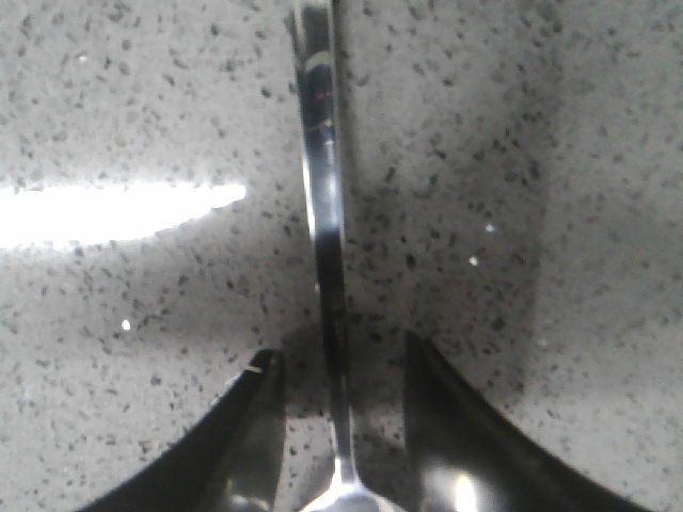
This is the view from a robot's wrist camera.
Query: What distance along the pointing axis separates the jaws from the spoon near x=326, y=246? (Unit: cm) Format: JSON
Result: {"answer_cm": 1.2}
